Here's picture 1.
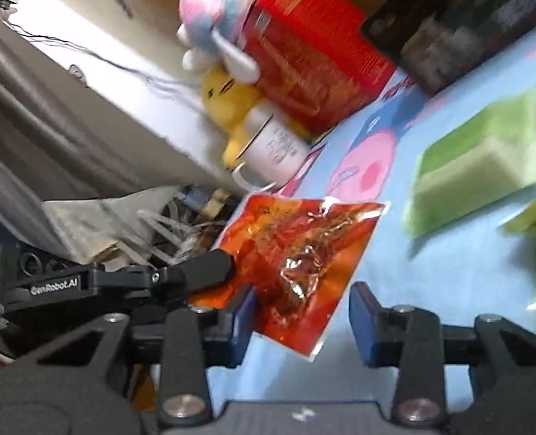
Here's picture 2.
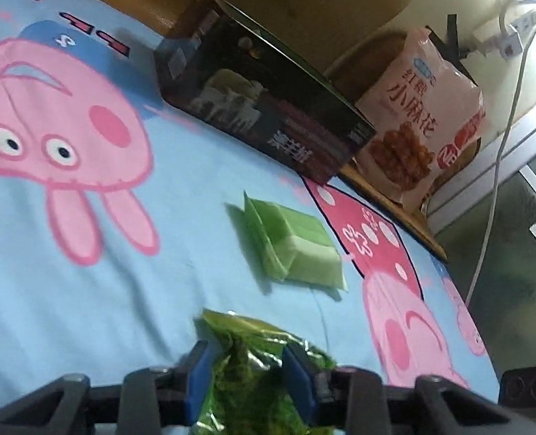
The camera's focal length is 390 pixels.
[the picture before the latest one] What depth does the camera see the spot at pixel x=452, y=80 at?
Approximately 0.268 metres.
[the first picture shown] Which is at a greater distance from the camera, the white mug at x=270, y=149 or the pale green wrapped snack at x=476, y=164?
The white mug, it's more distant.
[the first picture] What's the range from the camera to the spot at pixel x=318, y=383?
Estimated at 0.201 metres.
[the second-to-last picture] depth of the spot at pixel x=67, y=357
0.075 metres, roughly.
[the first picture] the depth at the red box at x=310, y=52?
I'd say 0.455 metres.
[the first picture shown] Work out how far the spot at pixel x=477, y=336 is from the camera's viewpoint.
0.079 metres or so.
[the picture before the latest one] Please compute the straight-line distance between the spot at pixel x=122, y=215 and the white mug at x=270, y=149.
Roughly 0.513 metres in a straight line.
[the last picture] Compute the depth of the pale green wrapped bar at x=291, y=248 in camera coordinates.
The pale green wrapped bar at x=291, y=248 sits about 0.224 metres away.
